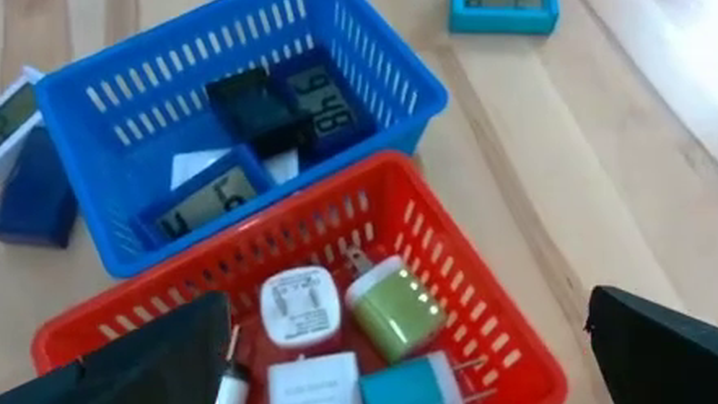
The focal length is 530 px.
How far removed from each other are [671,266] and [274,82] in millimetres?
219

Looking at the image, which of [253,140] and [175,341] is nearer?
[175,341]

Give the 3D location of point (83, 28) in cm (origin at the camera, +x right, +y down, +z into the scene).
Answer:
(-17.3, -10.8, 34.2)

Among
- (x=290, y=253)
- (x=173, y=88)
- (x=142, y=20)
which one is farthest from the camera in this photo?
(x=142, y=20)

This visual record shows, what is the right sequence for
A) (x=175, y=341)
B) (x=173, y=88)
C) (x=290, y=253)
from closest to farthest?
(x=175, y=341), (x=290, y=253), (x=173, y=88)

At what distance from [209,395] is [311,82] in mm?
223

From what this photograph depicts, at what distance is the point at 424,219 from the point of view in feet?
0.688

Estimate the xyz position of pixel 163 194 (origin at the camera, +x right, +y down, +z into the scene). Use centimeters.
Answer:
(-9.9, -0.3, 27.1)

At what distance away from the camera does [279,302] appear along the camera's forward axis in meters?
0.206

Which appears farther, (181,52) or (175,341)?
(181,52)

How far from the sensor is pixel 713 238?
9.88 inches

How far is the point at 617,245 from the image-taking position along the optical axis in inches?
9.93

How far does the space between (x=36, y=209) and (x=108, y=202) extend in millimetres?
60

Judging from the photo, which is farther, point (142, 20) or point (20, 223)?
point (142, 20)

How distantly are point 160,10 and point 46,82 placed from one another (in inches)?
4.89

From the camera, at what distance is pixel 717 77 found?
0.981 ft

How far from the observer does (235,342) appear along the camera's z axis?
0.233 m

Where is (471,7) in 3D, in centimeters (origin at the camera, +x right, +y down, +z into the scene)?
(6.7, -11.5, 31.7)

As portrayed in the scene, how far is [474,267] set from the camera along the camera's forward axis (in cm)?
18.9

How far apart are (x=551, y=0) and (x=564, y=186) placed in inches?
4.60

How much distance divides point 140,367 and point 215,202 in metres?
0.175

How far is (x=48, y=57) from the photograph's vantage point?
331 millimetres

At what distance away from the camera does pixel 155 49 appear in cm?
26.1
